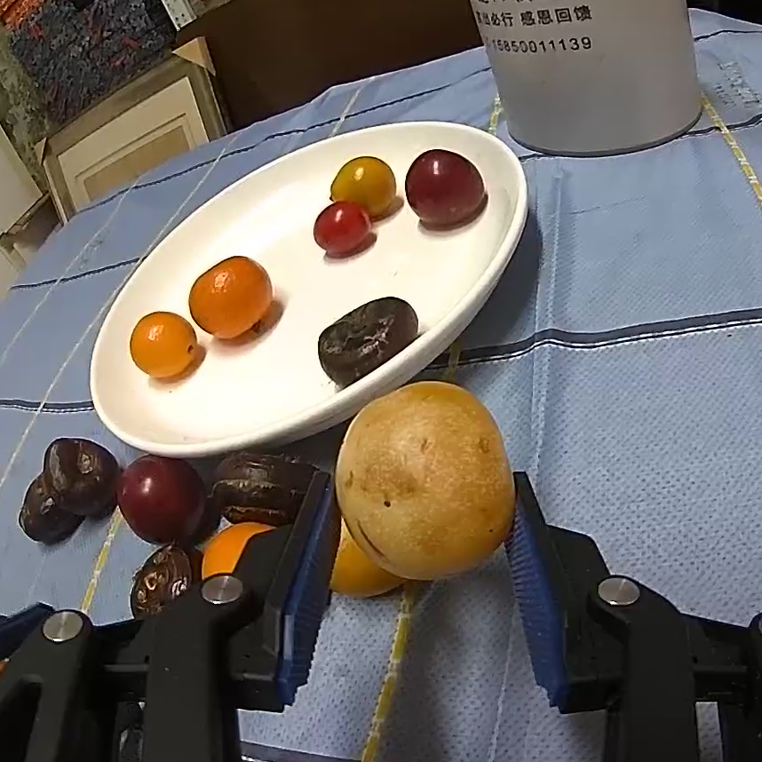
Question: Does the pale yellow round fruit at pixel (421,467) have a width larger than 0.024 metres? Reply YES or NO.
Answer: YES.

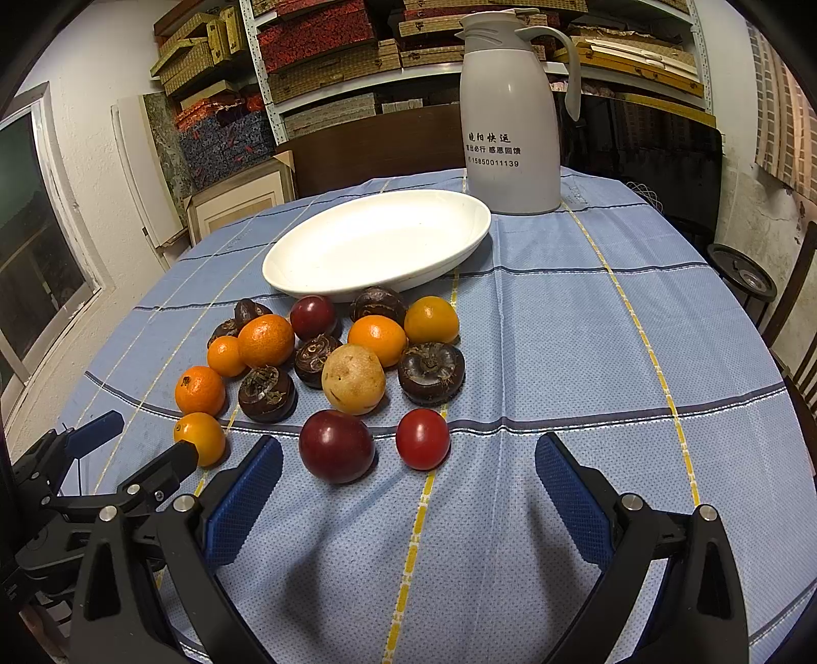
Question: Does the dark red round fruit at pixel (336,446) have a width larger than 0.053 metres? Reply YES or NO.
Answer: NO.

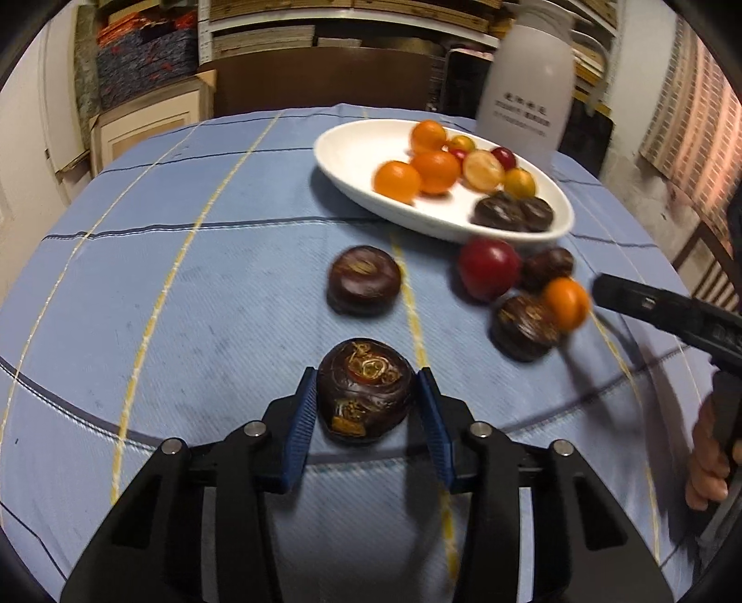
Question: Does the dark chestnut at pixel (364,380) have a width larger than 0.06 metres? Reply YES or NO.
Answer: NO.

